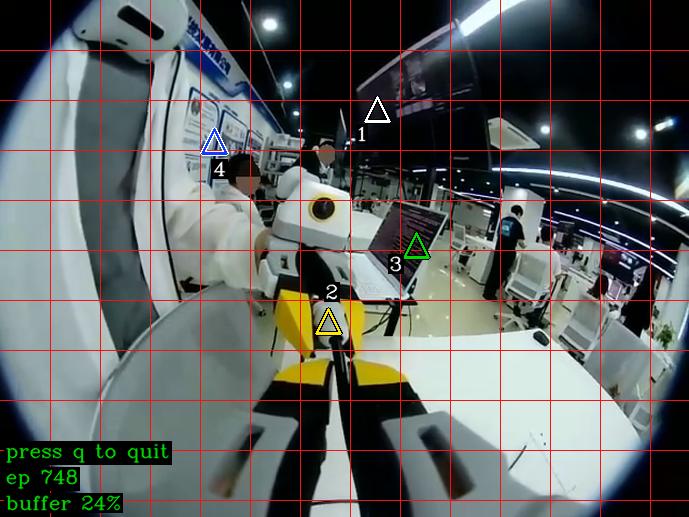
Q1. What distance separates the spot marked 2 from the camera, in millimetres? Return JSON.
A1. {"estimate_mm": 136}

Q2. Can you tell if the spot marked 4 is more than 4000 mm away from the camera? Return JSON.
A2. {"estimate": false}

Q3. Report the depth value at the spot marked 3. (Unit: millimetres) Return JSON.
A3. {"estimate_mm": 606}

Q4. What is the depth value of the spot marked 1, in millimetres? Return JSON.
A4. {"estimate_mm": 657}

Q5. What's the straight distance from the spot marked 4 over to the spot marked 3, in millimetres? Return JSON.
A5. {"estimate_mm": 2324}

